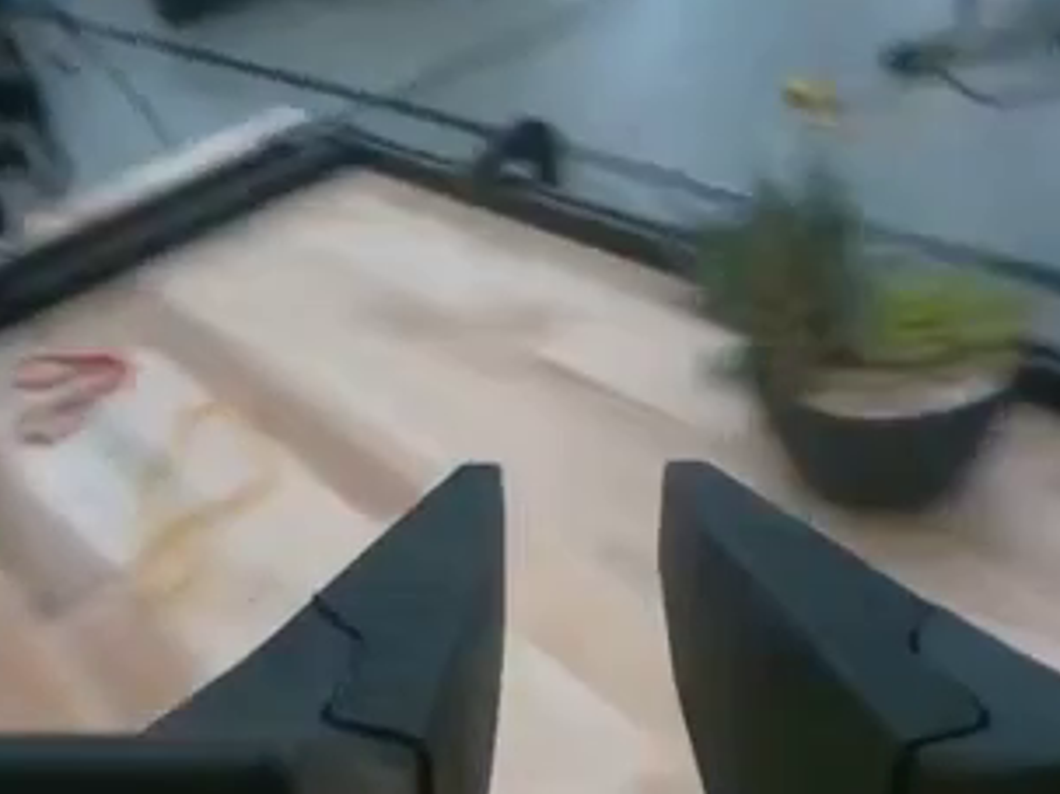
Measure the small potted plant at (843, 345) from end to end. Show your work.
Actual size ≈ 12.7 cm
Edges: (700, 249), (984, 440)
Apparent size = √((984 − 700)² + (440 − 249)²) = 342 px
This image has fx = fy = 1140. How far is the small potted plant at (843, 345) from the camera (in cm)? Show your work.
Distance from the camera = focal length × actual size ÷ apparent size = 1140 × 12.7 ÷ 342 = 42.3 cm
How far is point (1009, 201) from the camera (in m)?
2.35
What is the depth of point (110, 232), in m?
0.79
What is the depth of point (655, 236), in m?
0.64
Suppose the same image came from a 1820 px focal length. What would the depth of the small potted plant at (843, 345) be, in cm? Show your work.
Distance from the camera = focal length × actual size ÷ apparent size = 1820 × 12.7 ÷ 342 = 67.6 cm
